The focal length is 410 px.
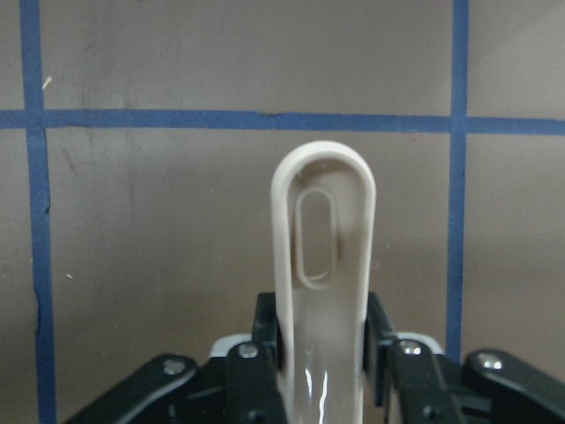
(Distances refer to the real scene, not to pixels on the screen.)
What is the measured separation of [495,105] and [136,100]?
20.7cm

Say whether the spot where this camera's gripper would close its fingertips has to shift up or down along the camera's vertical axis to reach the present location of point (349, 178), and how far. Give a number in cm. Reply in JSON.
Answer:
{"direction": "up", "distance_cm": 4.9}

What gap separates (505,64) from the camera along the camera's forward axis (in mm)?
243

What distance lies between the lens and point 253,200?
0.23m

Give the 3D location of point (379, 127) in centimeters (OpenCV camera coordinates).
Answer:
(5.2, -4.8, 23.8)

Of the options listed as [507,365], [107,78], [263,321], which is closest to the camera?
[507,365]

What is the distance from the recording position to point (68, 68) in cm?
22.2

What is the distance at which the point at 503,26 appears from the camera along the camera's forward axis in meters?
0.24

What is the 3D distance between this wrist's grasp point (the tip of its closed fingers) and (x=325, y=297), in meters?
0.01

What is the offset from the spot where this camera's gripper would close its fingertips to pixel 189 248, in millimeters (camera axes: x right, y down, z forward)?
(-68, -17, 75)

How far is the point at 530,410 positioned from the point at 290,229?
0.08 meters

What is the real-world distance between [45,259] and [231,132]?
0.410 ft

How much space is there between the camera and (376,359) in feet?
0.41

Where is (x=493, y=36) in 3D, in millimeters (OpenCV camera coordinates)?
(120, -102, 241)

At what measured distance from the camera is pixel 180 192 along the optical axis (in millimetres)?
232

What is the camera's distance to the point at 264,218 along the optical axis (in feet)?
0.78

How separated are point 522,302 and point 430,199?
87mm

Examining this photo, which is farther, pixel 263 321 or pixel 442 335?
pixel 442 335

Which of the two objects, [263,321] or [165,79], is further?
[165,79]

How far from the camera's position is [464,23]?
0.24 meters

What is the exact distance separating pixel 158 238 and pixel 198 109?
0.07m

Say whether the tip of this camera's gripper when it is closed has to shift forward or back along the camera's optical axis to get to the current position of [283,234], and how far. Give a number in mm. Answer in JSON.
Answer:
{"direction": "back", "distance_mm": 31}

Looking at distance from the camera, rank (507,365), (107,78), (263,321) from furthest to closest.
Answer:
(107,78)
(263,321)
(507,365)

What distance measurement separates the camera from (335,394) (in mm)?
154

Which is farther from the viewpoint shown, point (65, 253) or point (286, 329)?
point (65, 253)

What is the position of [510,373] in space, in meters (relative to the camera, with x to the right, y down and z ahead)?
(0.053, 0.039, 0.098)

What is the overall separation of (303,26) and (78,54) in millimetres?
124
